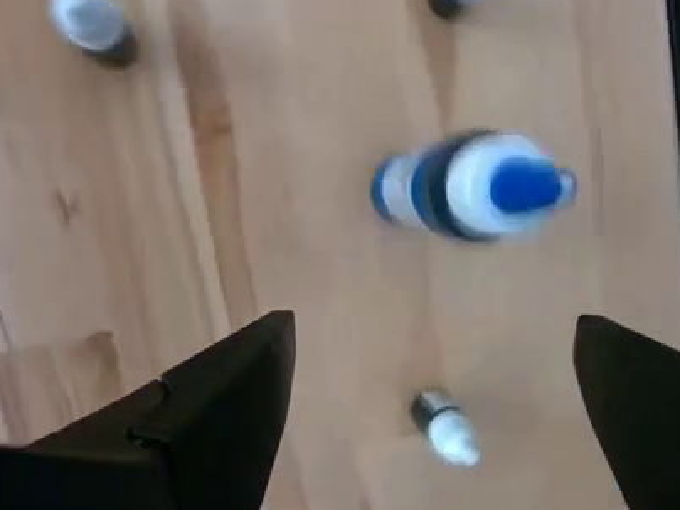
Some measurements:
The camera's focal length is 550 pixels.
(1) Swinging the camera left or right: which one points it more at the blue-tipped bottle at [477, 189]?
Solution: right
(2) Stitching this image onto the right end of a panorama, would the blue-tipped bottle at [477, 189] sit nearer the stitch line than the far edge?
Solution: no
